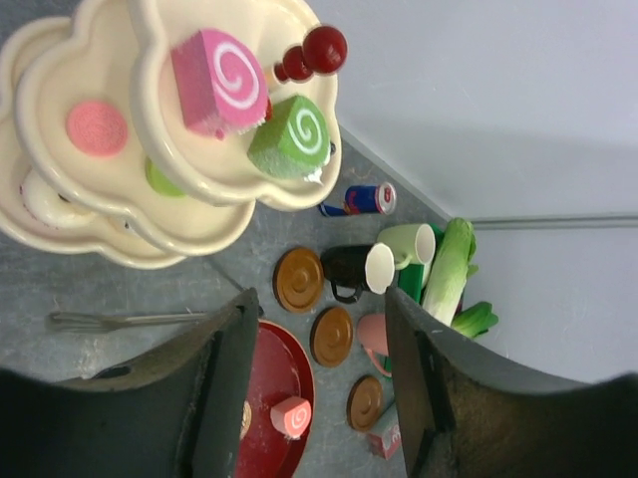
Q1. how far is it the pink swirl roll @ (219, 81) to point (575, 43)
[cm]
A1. 47.7

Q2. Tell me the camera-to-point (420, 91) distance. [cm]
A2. 63.0

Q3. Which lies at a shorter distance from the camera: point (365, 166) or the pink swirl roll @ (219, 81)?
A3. pink swirl roll @ (219, 81)

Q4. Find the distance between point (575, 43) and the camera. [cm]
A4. 48.2

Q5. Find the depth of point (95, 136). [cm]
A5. 30.4

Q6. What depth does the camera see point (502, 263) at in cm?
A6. 105.6

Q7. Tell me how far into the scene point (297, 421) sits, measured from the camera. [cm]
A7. 61.0

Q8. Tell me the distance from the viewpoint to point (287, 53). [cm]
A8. 25.6

